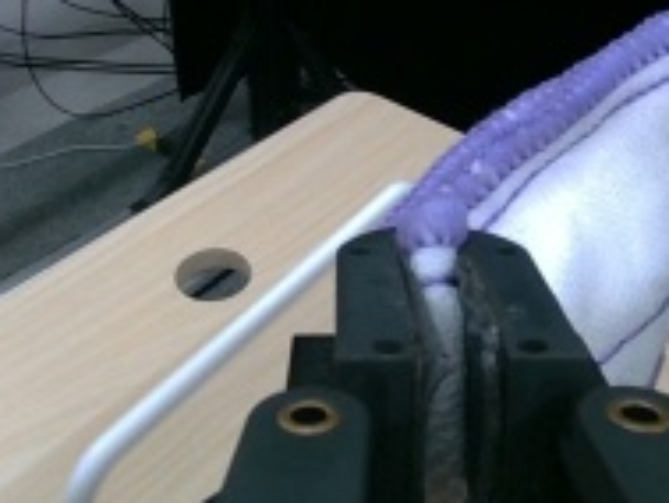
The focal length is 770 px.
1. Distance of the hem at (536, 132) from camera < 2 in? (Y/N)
N
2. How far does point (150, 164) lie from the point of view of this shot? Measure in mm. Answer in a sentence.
From where the picture was taken, point (150, 164) is about 1620 mm away.
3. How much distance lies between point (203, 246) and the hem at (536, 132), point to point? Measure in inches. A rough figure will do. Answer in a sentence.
The distance separating point (203, 246) and the hem at (536, 132) is roughly 17 in.
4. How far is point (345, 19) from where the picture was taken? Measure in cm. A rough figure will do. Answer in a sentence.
Point (345, 19) sits 145 cm from the camera.
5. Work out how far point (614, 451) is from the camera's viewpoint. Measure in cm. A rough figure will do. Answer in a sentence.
Point (614, 451) lies at roughly 6 cm from the camera.
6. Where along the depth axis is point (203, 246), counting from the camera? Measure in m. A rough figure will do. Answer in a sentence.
Seen from the camera, point (203, 246) lies at a depth of 0.53 m.
